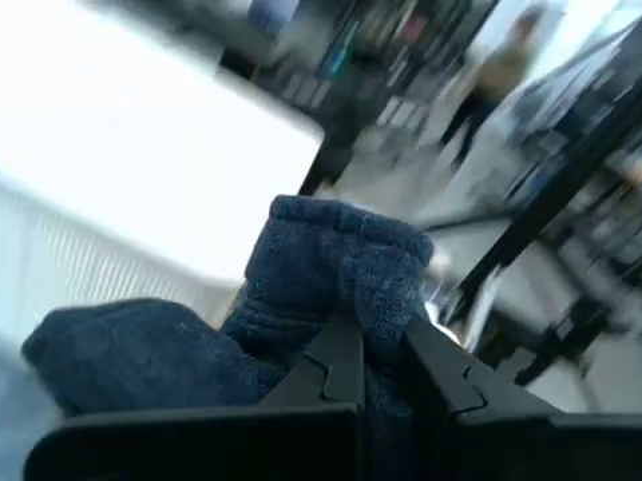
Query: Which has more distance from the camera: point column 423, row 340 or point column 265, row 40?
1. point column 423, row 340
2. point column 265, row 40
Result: 2. point column 265, row 40
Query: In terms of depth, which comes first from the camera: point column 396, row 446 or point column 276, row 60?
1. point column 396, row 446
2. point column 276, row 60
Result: 1. point column 396, row 446
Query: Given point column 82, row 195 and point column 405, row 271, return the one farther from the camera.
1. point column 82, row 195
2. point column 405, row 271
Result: 1. point column 82, row 195
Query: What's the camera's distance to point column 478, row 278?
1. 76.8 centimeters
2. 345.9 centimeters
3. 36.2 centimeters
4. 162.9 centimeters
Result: 1. 76.8 centimeters
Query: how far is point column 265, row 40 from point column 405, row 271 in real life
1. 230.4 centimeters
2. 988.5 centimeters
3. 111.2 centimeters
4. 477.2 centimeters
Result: 3. 111.2 centimeters
